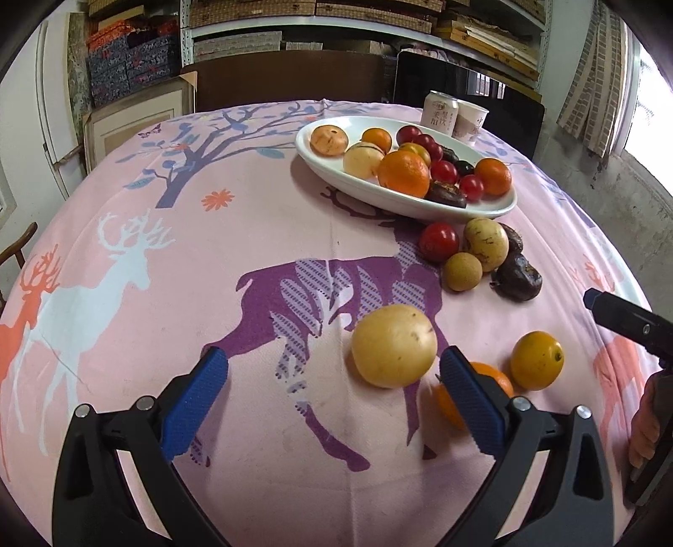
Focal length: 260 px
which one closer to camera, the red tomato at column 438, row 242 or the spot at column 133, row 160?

The red tomato at column 438, row 242, by the look of it.

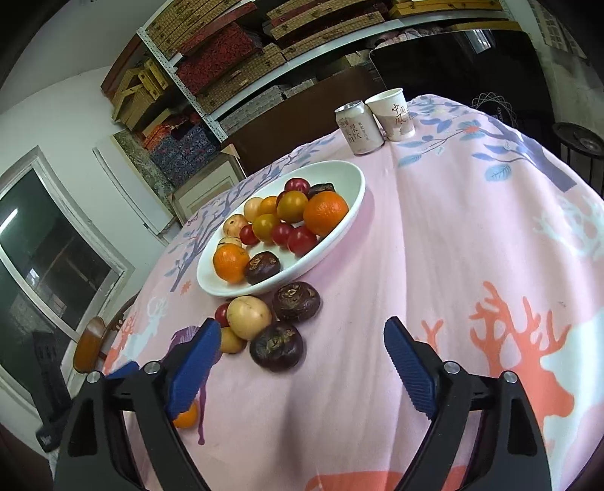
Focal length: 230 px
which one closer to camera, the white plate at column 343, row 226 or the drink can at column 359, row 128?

The white plate, by the look of it.

